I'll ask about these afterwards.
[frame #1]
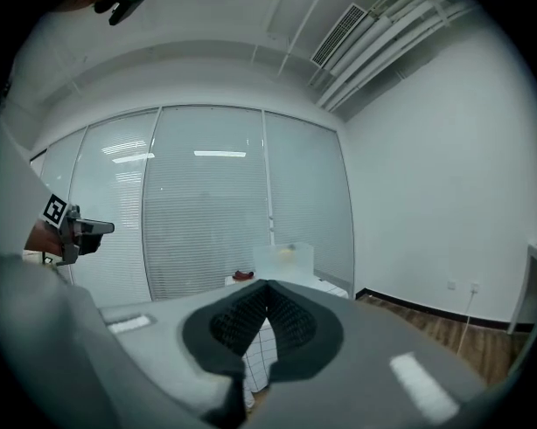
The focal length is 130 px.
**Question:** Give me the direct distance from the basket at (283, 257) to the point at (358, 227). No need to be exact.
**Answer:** about 137 cm

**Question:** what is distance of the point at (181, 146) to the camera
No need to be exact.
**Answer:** about 98 cm

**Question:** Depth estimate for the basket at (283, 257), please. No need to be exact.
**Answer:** about 72 cm

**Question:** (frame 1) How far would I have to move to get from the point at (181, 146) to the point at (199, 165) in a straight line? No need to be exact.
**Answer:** about 27 cm

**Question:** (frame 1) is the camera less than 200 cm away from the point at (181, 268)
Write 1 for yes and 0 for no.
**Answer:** 1

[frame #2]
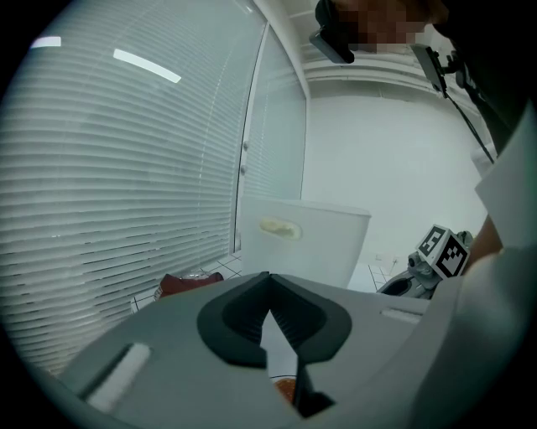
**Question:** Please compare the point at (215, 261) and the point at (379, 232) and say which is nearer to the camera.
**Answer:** the point at (215, 261)

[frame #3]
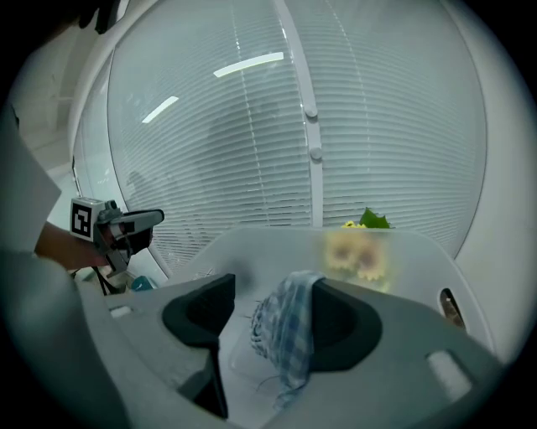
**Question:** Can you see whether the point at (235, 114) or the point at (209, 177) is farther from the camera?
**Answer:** the point at (209, 177)

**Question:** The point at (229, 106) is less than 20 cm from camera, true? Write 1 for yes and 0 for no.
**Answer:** 0

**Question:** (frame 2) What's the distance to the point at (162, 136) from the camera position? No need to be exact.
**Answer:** about 24 cm

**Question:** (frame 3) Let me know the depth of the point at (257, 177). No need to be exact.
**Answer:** about 40 cm

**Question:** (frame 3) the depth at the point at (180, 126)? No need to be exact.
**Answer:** about 35 cm

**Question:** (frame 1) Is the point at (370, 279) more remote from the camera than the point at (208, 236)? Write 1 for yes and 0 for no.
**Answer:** 1

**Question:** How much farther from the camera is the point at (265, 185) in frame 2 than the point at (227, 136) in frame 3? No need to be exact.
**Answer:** 36 cm

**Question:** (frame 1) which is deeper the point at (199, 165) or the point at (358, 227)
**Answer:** the point at (358, 227)

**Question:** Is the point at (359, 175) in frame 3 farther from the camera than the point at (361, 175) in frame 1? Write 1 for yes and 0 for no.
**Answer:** 0

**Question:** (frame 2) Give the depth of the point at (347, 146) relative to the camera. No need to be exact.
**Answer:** about 139 cm

